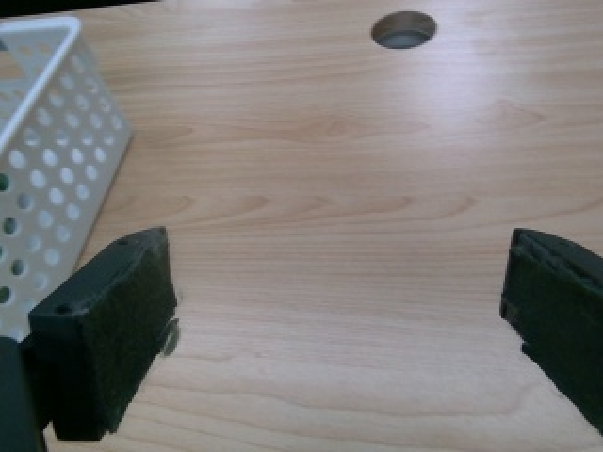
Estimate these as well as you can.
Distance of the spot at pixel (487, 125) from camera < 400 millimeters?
Yes.
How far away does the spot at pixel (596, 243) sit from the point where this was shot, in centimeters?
19.5
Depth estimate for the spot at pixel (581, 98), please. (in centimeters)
24.4
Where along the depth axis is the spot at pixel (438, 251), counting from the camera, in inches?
8.2
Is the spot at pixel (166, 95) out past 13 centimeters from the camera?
Yes.
